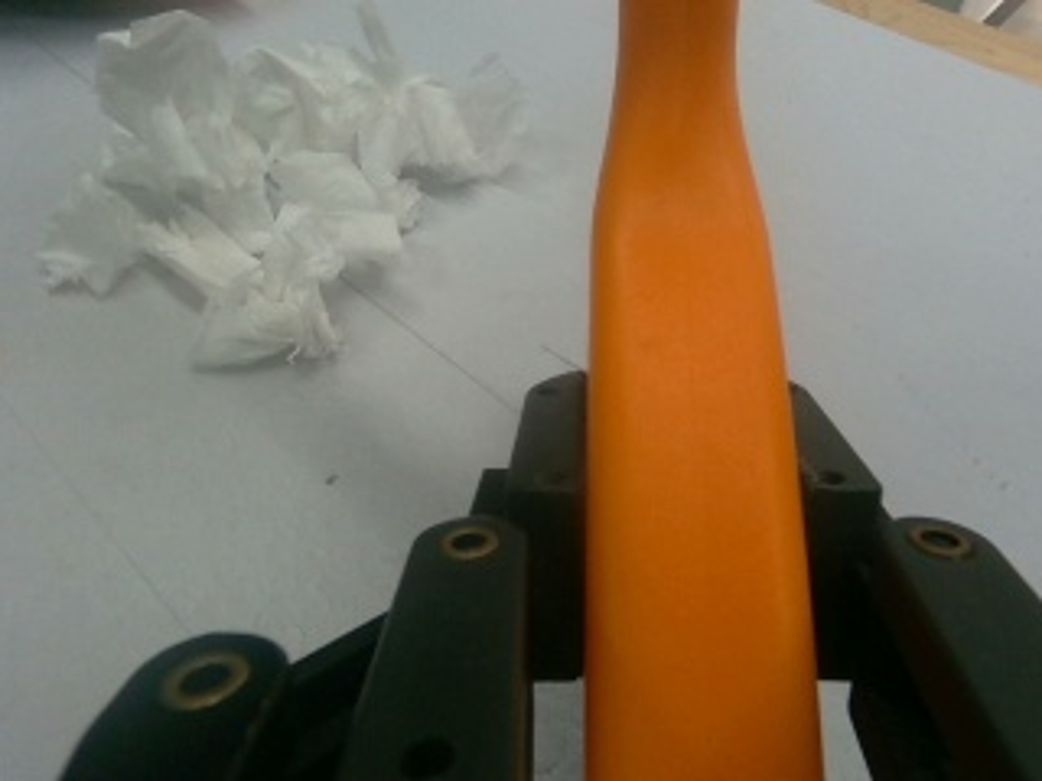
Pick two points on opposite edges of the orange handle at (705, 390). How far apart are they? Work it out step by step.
Physical size ~ 2.2 cm
Opposite edges: (591, 390), (786, 390)
Apparent size = 786 - 591 = 195 px
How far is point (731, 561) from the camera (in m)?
0.07
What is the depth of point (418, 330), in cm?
21.4
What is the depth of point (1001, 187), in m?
0.28
